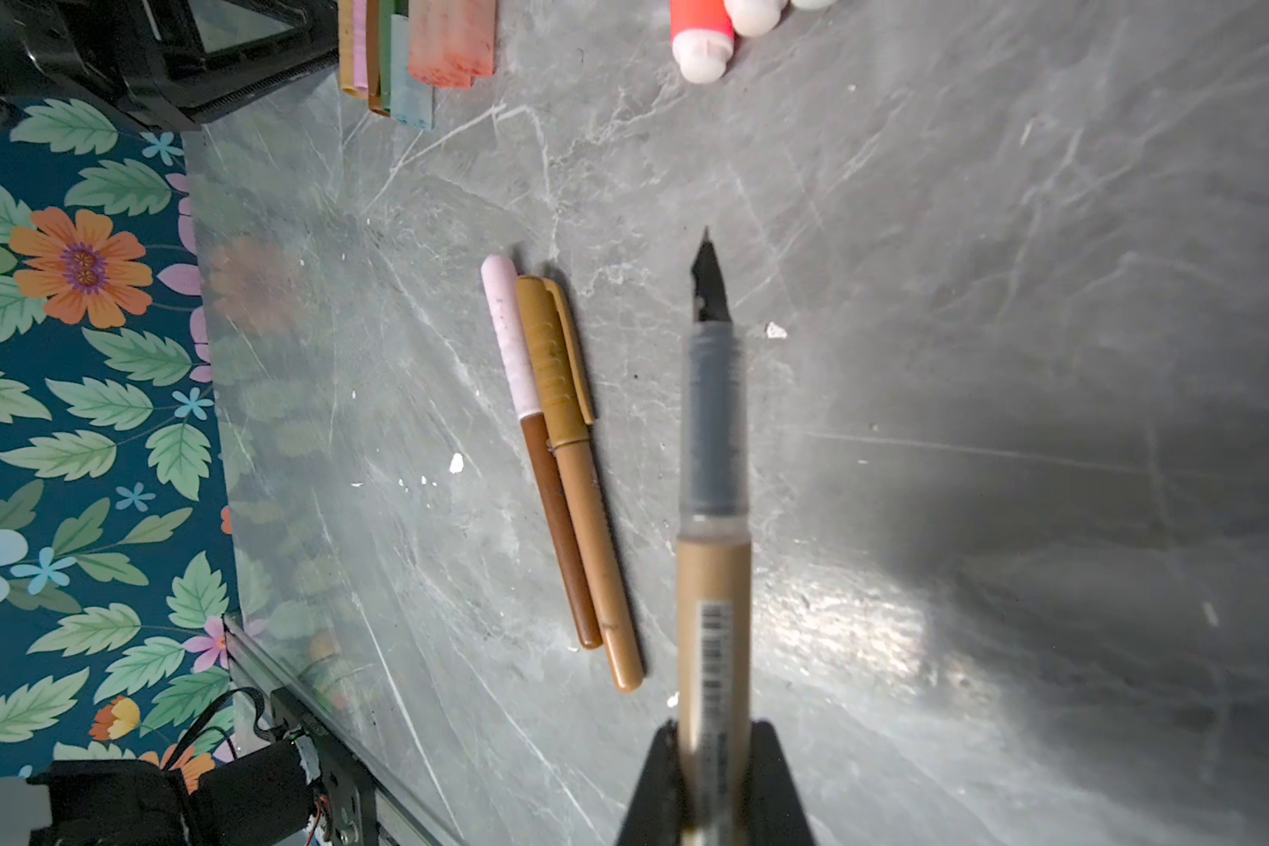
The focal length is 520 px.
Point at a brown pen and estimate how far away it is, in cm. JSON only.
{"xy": [500, 274], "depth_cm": 19.3}
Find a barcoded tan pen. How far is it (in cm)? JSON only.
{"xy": [719, 843], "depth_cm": 6.7}
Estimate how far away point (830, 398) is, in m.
0.130
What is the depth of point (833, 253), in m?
0.126
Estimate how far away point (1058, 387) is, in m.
0.101
